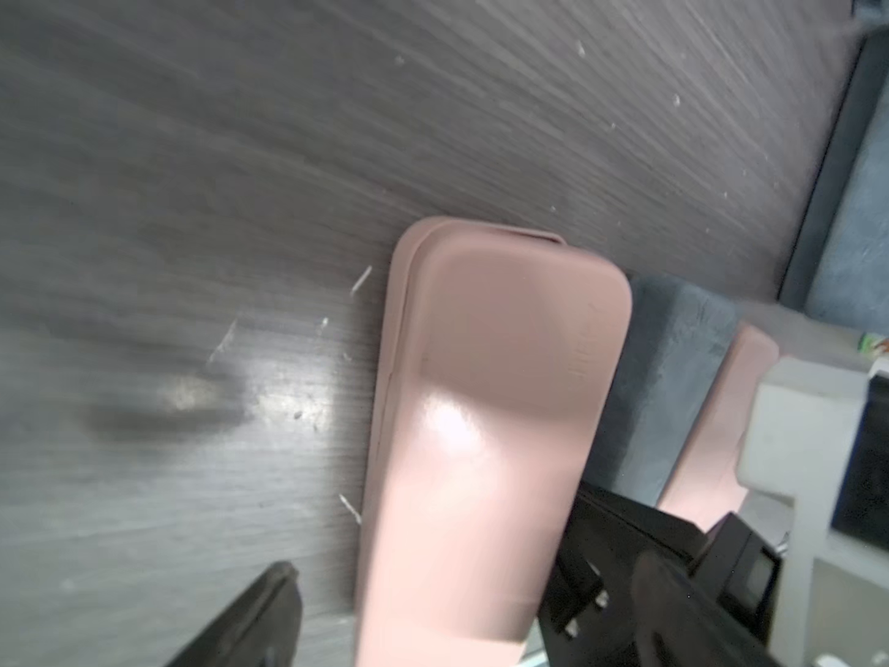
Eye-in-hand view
Q1. To line the hand up with the pink case seen at (506, 307), how far left or right, and how far up or down? No need to be exact.
A1. Right 0 inches / up 2 inches

